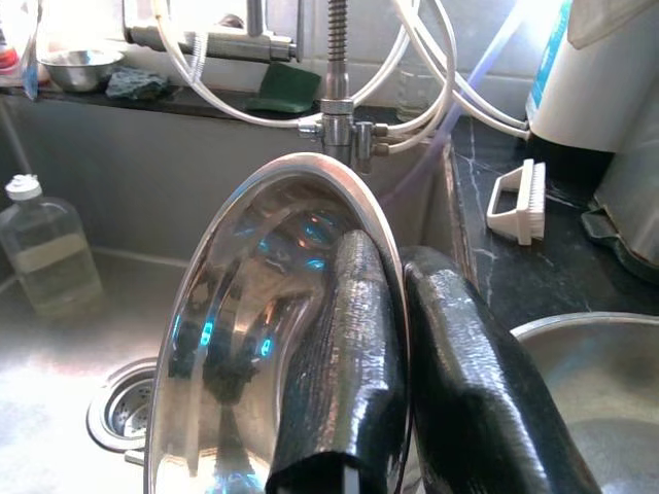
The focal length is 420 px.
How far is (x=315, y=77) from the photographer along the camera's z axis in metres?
0.453

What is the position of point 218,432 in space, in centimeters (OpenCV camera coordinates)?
(-4.6, 7.9, 16.6)

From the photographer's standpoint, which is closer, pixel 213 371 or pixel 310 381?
pixel 310 381

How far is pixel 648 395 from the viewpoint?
160 millimetres

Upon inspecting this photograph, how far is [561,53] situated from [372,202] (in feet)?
0.956

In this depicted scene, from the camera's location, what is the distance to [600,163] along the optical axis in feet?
1.087

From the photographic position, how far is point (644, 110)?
27.0 cm

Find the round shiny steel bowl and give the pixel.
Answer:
[257, 340]

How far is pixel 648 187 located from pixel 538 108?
13.0 centimetres

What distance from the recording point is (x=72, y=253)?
0.496 m

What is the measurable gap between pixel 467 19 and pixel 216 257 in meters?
0.344

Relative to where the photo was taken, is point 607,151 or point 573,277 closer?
point 573,277

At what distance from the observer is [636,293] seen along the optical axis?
22.7 cm

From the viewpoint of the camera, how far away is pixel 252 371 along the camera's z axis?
0.171 metres

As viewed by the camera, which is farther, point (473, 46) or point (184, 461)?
point (473, 46)

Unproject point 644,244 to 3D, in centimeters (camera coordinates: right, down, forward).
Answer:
(18.4, 0.2, 23.9)

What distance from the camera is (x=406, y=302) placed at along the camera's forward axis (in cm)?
7.7

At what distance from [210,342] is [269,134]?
1.049ft
